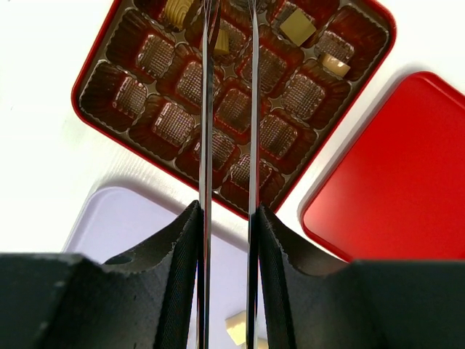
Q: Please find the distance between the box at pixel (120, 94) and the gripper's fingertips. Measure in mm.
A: About 173 millimetres.
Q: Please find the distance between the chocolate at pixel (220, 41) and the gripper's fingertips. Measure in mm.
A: About 155 millimetres.
